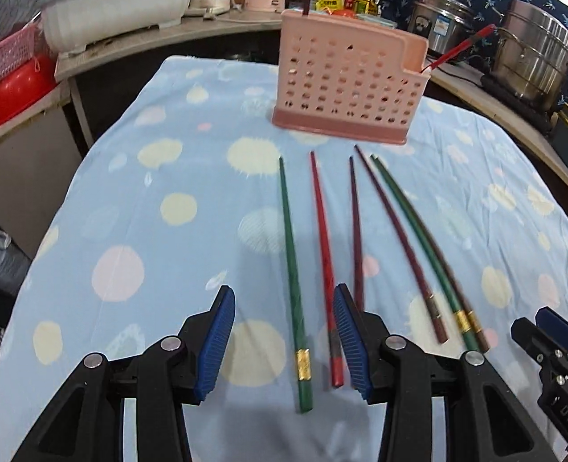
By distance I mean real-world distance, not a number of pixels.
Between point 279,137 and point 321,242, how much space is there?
15.6 centimetres

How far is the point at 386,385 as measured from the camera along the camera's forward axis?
6.4 cm

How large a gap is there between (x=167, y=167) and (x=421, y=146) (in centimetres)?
33.1

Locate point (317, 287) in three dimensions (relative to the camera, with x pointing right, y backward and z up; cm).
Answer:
(2.5, -20.0, -4.2)

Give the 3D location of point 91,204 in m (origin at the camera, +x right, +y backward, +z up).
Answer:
(-0.190, -0.221, 0.024)

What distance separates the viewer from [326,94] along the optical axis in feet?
0.959

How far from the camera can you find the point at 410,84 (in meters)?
0.270

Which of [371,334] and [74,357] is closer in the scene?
[371,334]

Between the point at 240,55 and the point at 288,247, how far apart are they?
30.37 inches

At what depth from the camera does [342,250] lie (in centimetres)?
22.3

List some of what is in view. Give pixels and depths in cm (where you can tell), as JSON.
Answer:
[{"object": "red chopstick", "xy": [458, 49], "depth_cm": 22.3}, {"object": "pink perforated utensil holder", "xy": [349, 85], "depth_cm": 27.9}, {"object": "green chopstick", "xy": [292, 281], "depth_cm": 19.9}, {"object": "red basin", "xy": [15, 90]}]

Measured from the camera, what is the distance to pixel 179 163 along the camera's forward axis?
267mm

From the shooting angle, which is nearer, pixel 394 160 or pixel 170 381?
pixel 170 381

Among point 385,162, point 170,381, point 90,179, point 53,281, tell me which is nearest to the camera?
point 170,381

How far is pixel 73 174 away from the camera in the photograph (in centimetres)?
54.4

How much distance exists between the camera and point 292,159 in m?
0.290

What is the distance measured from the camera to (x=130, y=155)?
0.268 m

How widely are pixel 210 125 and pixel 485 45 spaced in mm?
1253
